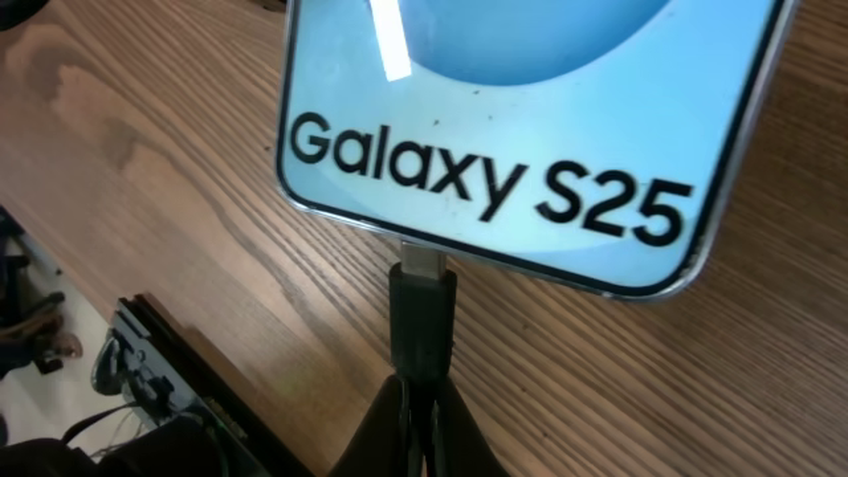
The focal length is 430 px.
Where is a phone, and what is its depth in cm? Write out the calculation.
Pixel: (513, 131)
Endpoints: (277, 149), (743, 149)
Size in pixels = 743 - 277 = 466 px
Actual size ≈ 7.1 cm
Distance = focal length × actual size / size in pixels = 430 × 7.1 / 466 = 6.6 cm
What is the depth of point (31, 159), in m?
0.432
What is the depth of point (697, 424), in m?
0.202
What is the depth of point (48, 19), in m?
0.394
